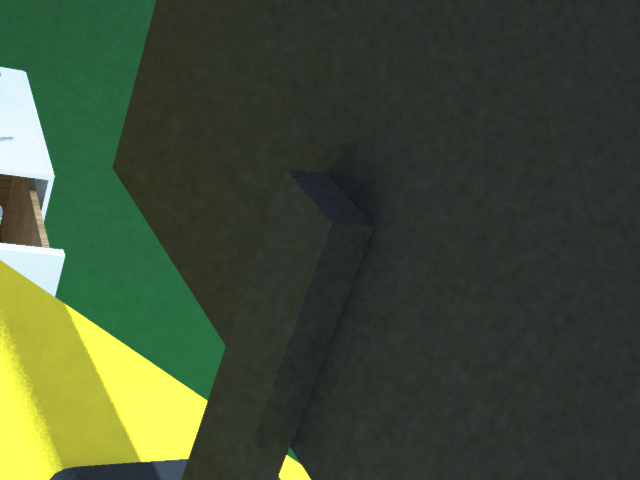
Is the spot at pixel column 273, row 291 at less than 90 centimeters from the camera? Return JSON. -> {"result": true}
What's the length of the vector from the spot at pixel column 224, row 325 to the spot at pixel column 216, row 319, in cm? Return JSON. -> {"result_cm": 1.1}
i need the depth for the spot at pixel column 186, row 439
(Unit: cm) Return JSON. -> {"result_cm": 83.6}
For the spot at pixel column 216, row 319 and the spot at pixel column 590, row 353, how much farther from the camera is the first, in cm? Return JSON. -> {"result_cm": 26.9}
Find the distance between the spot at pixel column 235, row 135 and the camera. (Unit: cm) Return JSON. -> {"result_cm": 70.5}
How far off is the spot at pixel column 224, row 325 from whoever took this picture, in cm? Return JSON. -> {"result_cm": 70.8}
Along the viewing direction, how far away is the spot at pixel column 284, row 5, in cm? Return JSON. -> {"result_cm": 66.0}
